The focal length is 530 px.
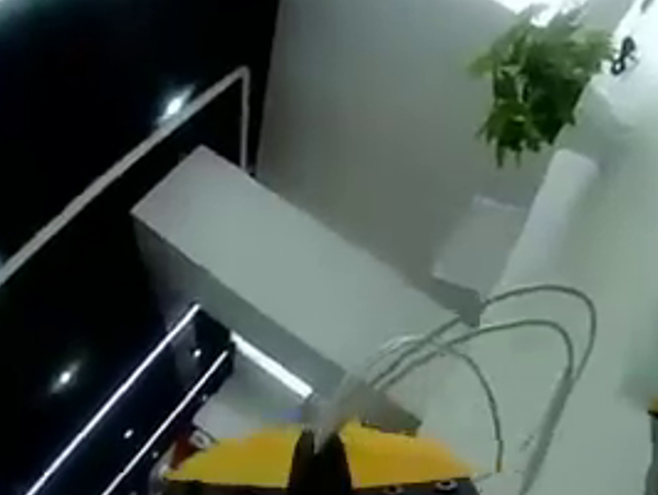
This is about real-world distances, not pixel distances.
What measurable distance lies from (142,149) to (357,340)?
5.279ft

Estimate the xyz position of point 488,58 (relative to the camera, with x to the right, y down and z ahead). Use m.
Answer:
(0.336, -0.385, 0.996)

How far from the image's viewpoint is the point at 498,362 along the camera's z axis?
89.7cm

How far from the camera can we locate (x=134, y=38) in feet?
7.619

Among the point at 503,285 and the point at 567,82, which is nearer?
the point at 567,82

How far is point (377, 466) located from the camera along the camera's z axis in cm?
9.8

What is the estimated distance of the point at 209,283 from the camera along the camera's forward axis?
2.968m

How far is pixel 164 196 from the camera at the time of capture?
3004mm

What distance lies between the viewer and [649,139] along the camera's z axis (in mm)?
748

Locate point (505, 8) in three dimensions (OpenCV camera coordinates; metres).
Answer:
(0.880, -1.140, 2.249)

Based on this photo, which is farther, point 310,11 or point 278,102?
point 278,102

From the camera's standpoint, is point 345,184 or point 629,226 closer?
point 629,226

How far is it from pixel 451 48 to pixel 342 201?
1594mm

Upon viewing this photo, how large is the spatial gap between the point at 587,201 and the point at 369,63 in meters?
2.242

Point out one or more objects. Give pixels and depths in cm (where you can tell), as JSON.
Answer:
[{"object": "white earphone cable", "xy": [550, 419]}, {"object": "potted plant", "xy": [535, 77], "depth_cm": 91.5}]

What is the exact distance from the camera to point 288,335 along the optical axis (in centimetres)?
285.3

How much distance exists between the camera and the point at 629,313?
52.1 cm

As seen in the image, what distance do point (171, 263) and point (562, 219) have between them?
2.513 metres
